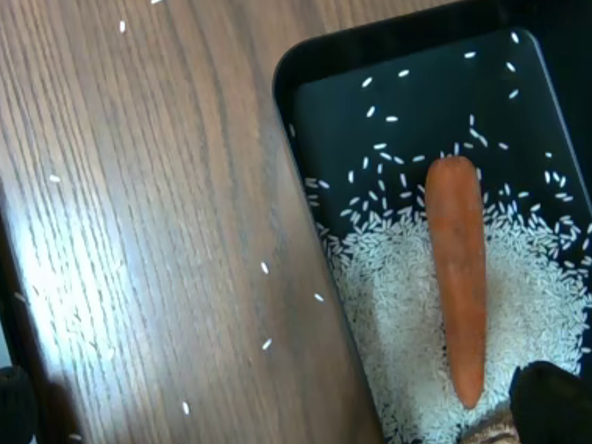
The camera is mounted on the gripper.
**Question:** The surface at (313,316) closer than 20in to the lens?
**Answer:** Yes.

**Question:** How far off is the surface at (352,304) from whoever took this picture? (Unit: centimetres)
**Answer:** 27.9cm.

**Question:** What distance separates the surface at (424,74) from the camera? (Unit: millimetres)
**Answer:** 292mm.

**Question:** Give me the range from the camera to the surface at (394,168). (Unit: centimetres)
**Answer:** 28.6cm.

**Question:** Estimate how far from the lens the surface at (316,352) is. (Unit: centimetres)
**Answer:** 27.7cm.

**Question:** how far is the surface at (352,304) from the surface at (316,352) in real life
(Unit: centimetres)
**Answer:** 3.3cm.

